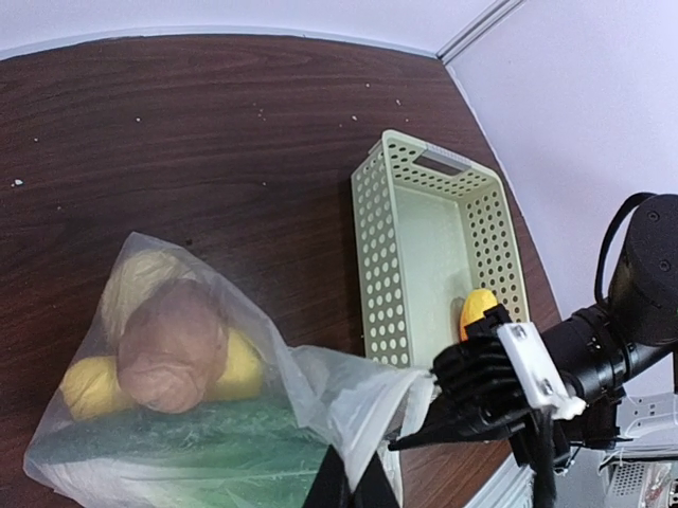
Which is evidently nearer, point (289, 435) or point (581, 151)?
point (289, 435)

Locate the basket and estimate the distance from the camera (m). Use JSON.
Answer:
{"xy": [371, 243], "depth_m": 0.365}

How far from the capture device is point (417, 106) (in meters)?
0.55

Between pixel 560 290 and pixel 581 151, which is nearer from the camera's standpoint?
pixel 581 151

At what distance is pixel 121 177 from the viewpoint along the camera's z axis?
0.922 feet

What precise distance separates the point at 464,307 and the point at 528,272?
0.832 feet

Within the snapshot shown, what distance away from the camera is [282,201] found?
366 millimetres

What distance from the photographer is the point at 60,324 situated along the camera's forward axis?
224 millimetres

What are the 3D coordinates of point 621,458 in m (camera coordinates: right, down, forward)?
(0.644, 0.458, 0.581)

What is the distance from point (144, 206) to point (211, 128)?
4.57 inches

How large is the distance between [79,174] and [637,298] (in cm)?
41.9

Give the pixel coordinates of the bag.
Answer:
[319,382]

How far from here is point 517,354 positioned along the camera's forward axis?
120mm

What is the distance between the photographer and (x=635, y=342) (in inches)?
5.92

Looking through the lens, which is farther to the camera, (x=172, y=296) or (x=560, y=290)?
(x=560, y=290)

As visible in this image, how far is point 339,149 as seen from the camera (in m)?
0.43

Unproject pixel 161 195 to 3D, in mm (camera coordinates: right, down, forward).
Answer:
(-175, -65, 299)

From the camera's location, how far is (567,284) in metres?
0.64

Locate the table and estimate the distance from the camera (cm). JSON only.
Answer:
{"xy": [213, 127], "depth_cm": 34.6}

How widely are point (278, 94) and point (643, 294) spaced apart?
423 millimetres
